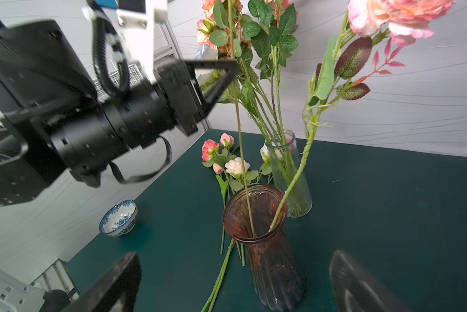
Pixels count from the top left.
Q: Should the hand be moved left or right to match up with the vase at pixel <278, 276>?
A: Right
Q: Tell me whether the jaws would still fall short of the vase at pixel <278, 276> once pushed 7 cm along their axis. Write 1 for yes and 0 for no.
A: 1
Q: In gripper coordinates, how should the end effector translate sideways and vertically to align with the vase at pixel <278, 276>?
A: 7.7 cm to the right, 25.4 cm down
